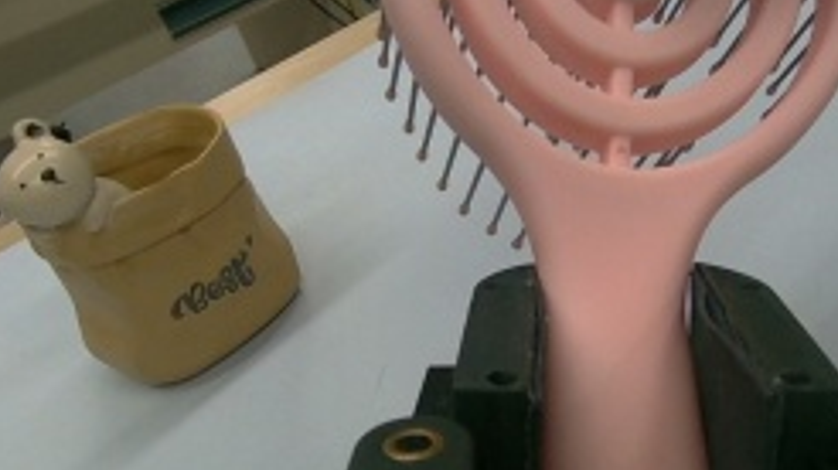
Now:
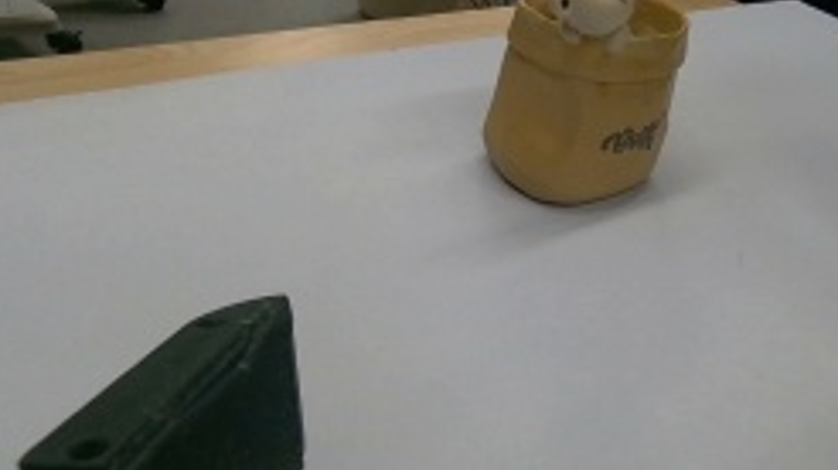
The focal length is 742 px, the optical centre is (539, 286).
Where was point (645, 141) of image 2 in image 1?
[236, 280]
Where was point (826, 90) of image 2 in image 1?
hidden
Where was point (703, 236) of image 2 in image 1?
[345, 358]
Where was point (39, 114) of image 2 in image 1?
out of view
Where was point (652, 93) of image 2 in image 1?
[204, 235]
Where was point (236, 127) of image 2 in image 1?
out of view
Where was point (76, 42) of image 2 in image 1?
out of view
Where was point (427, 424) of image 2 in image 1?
out of view
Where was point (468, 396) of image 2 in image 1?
out of view
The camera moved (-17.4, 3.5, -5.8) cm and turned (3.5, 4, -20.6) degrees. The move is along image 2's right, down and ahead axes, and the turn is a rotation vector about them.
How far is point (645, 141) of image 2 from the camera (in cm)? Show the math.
In image 1: (236, 280)
Lens distortion: small
Corrected for the turn = (236, 280) rotated by (-3.5, -4, 20.6) degrees = (190, 206)
Disparity in x = 190 - 645 = -455 px
Pixels from centre = 190 - 539 = -349 px
Depth = (focal length · move right - pixels from centre · move ahead) / disparity = (742 · (-17.4) - (-349) · (-5.8)) / (-455) = (-12910.8 - 2024.2) / (-455) = -14935 / (-455) = 32.8 cm
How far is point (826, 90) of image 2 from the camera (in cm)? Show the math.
In image 1: hidden, so can't triangulate
Depth by eye ≈ 49.1 cm
